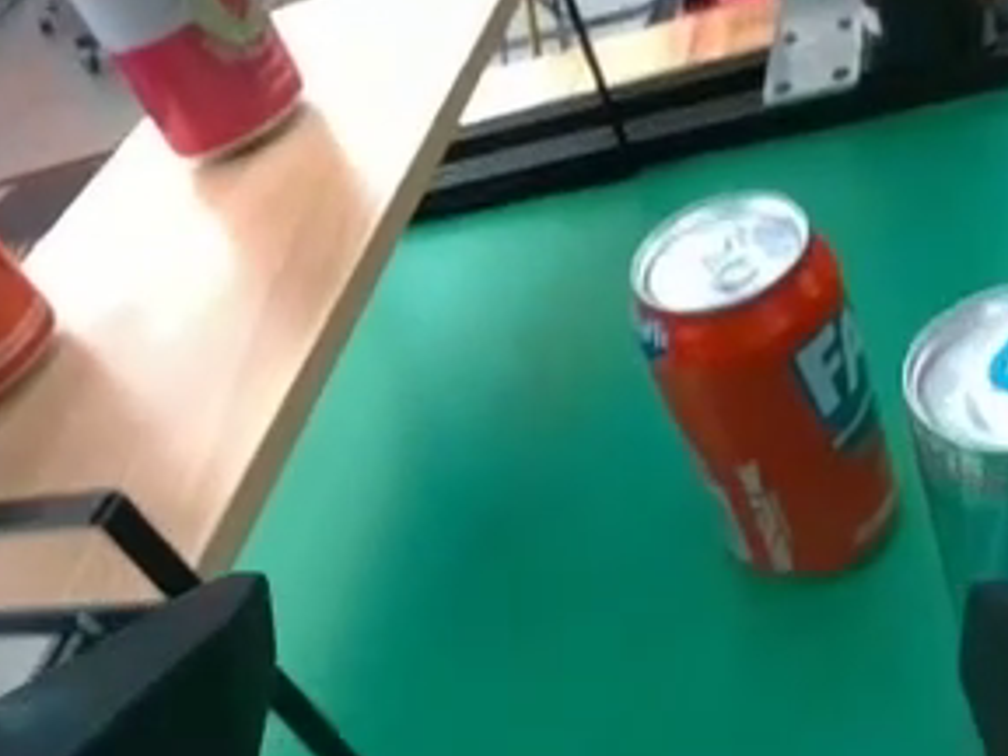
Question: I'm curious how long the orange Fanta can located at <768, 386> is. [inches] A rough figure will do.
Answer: 5 inches

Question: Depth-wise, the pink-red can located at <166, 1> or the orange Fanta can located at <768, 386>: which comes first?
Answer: the orange Fanta can

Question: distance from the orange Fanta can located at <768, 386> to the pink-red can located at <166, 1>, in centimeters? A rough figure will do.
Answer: 27 centimeters

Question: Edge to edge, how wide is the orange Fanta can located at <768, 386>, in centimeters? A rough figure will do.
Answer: 6 centimeters

